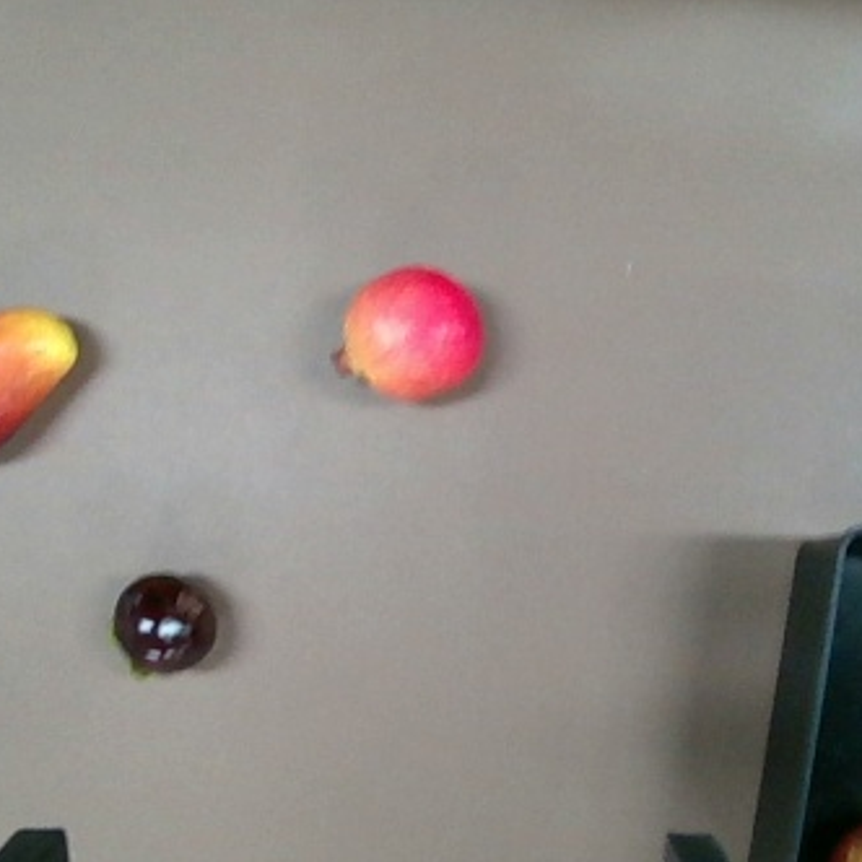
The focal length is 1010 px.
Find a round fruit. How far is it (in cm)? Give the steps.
Pixel: (164, 616)
Endpoints: (112, 624), (214, 624)
Apparent size = 214 - 112 = 102 px
Physical size: about 5.8 cm
Distance = focal length * physical size / apparent size = 1010 * 5.8 / 102 = 57.4 cm
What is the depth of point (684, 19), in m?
0.60
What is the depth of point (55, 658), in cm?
63.9
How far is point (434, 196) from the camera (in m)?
0.62
